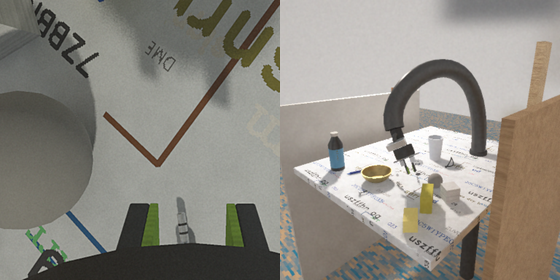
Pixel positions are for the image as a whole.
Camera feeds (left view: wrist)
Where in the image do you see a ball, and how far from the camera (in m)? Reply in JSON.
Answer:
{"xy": [18, 160], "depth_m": 0.153}

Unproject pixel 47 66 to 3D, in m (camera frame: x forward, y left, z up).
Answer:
(0.211, 0.044, 0.035)

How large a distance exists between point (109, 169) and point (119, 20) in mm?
67

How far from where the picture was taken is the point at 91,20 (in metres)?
0.197

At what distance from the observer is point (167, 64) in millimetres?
178

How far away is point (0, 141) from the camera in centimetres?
15.4

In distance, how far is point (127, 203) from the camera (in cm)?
18.9

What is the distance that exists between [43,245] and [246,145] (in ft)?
0.378

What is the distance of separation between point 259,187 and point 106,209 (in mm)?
72

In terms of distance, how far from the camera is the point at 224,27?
16.5cm

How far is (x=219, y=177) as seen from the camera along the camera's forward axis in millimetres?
167

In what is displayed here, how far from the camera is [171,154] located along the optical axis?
178mm

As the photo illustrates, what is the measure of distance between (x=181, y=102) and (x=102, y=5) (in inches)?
2.34

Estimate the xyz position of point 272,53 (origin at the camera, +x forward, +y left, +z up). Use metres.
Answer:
(0.155, -0.050, 0.033)

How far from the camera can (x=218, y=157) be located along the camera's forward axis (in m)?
0.167
